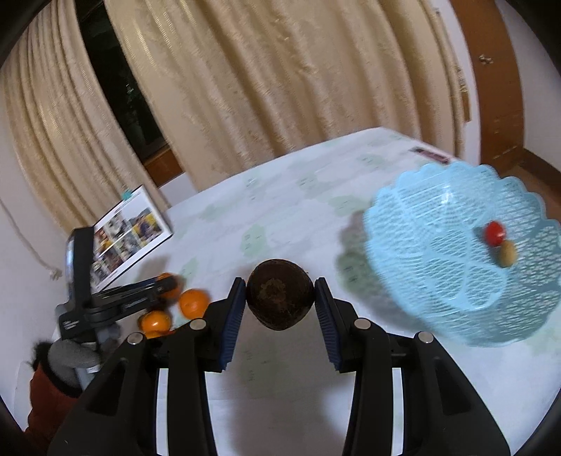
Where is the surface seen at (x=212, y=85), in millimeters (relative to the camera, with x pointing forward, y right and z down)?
(504, -192, -423)

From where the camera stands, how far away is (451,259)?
161 millimetres

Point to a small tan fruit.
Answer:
[507, 253]

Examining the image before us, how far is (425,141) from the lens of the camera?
2.351 ft

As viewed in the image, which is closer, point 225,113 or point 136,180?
point 225,113

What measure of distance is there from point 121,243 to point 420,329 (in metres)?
0.580

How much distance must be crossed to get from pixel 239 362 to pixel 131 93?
6.763ft

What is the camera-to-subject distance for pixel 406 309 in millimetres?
121

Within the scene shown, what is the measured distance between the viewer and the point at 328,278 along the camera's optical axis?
219 millimetres

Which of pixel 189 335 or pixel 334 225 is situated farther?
pixel 334 225

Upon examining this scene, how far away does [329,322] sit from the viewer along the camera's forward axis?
0.085m

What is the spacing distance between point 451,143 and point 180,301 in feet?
3.608

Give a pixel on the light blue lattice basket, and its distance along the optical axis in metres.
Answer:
[438,224], 0.197 metres

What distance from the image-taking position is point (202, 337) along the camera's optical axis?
7.2 cm

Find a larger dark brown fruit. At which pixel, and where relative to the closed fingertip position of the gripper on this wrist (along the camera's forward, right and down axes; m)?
[279,296], offset (-0.017, 0.000, -0.001)

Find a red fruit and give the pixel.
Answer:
(494, 232)

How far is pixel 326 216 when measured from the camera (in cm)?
30.3

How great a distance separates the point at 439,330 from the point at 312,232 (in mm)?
199

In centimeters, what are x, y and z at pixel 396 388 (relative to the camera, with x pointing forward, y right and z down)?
(10.5, 8.4, 11.3)

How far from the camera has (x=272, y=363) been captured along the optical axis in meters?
0.167

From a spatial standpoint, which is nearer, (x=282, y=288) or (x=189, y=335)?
(x=189, y=335)
